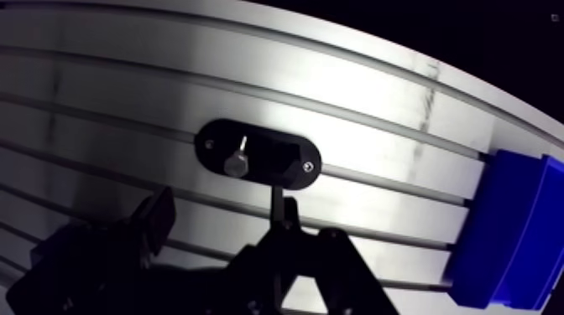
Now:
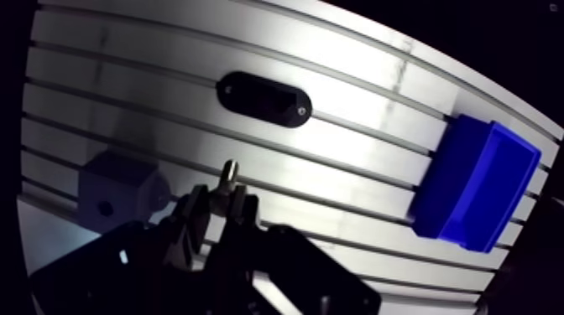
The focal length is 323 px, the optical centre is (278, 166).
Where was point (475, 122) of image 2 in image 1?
[520, 158]
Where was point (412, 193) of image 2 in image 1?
[447, 254]
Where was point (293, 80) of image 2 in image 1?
[293, 127]
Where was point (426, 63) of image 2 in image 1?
[456, 90]
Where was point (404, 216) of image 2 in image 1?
[438, 281]
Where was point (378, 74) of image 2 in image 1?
[401, 110]
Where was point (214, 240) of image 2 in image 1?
out of view
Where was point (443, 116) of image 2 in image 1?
[478, 155]
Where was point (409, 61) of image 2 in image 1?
[436, 90]
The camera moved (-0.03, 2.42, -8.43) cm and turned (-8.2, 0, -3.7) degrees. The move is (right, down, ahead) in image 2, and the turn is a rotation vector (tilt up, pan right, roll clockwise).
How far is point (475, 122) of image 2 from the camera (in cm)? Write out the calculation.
Match in image 1: (520, 158)
Lens distortion: too large to triangulate
Depth by eye: about 32.1 cm
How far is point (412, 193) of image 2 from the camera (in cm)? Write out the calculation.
Match in image 1: (447, 254)
Lens distortion: too large to triangulate
Depth by eye: about 39.3 cm
